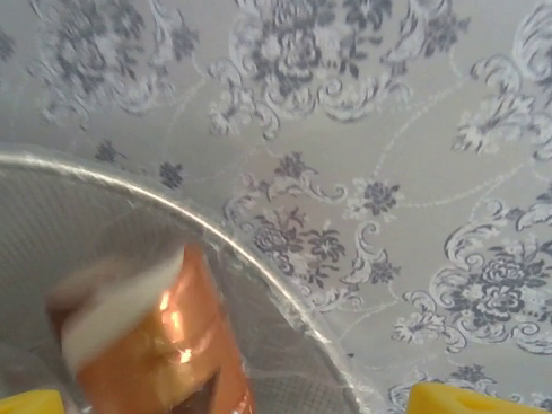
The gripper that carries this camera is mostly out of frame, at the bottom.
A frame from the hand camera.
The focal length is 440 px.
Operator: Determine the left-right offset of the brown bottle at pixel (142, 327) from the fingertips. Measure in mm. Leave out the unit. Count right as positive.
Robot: -29
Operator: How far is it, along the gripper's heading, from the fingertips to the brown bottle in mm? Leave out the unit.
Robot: 45
